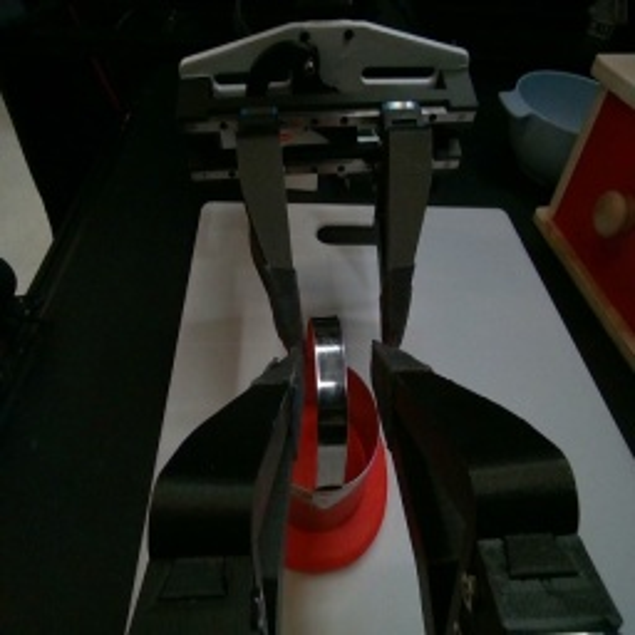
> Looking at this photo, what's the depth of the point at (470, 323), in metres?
Looks like 0.292 metres.
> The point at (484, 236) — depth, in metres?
Approximately 0.350 metres.
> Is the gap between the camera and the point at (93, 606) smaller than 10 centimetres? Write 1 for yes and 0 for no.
0
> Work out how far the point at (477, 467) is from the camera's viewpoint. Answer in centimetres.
The point at (477, 467) sits about 7.3 centimetres away.
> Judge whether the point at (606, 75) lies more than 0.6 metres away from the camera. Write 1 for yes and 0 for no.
0
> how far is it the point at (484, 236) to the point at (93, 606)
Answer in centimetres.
That's roughly 34.5 centimetres.
